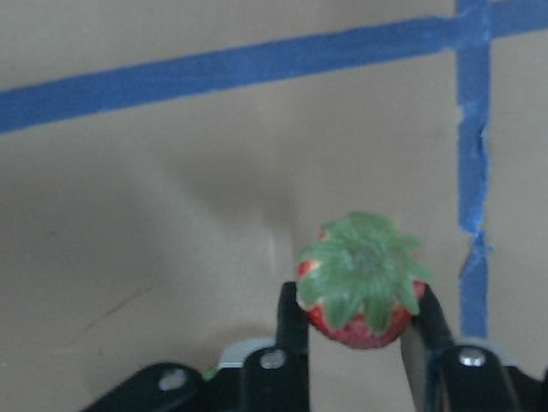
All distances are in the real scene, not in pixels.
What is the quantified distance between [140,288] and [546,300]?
0.133 metres

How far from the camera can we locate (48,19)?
13.1 centimetres

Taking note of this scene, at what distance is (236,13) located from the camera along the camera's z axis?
13.5cm

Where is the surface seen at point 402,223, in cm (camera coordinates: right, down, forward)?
(3.8, 0.5, 16.6)

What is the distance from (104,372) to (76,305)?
0.99 inches

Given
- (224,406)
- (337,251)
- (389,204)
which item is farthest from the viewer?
(389,204)

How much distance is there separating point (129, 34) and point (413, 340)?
101mm

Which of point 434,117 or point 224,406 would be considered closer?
point 224,406

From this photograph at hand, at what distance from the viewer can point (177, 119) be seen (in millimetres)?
144

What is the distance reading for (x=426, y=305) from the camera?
5.49 inches

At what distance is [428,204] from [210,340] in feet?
0.254

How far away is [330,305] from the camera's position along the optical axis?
0.432 feet

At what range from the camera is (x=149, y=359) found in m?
0.175

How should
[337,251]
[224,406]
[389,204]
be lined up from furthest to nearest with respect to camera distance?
1. [389,204]
2. [337,251]
3. [224,406]

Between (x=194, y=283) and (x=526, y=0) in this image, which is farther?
(x=194, y=283)

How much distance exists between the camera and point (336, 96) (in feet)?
0.481

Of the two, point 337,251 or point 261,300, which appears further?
point 261,300

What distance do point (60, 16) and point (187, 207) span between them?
0.056m

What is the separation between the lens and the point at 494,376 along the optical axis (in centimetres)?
10.4

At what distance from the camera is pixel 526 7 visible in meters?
0.143

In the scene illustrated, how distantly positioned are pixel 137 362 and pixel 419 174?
10.1 cm

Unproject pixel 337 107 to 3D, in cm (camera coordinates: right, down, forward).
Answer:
(1.7, -2.6, 14.8)

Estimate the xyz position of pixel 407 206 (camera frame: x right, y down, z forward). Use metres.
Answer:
(0.039, 0.000, 0.164)
